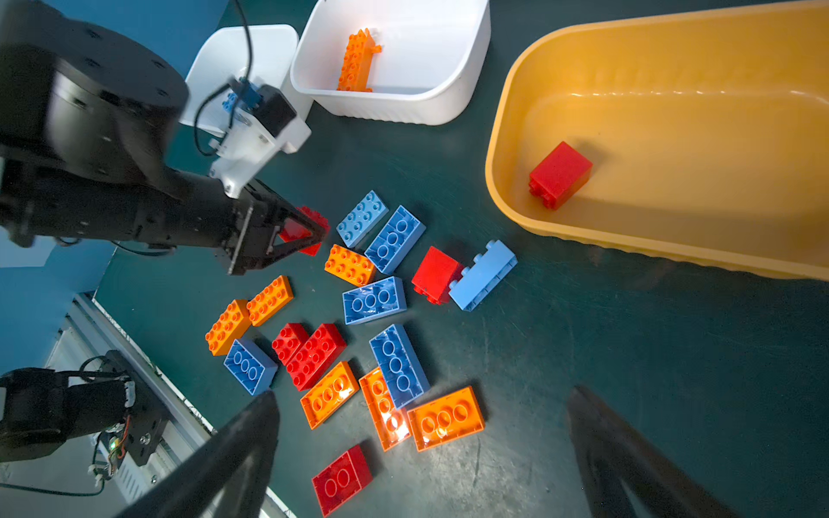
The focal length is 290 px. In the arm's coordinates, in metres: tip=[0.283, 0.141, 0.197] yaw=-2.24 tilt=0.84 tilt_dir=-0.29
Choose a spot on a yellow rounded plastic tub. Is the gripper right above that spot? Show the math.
Yellow rounded plastic tub: at (507, 134)
Going straight down, the gripper lands at: (493, 371)
Error right in the picture ≈ 0.034 m
Error up in the picture ≈ 0.190 m
Picture right, in the arm's axes = (cos(yaw), sin(yaw)) = (cos(-2.24), sin(-2.24)) = (-0.620, -0.784)
Picture up, in the arm's axes = (-sin(yaw), cos(yaw)) = (0.784, -0.620)
Move = error right * picture right + error up * picture up = 0.034 * (-0.620, -0.784) + 0.190 * (0.784, -0.620) = (0.128, -0.144) m
Goal = tip + move = (0.283, 0.141) + (0.128, -0.144) = (0.411, -0.003) m
Distance to move = sqrt(0.128^2 + (-0.144)^2) = 0.193 m
Lined up (within 0.02 m)? 0.193 >= 0.02, so no
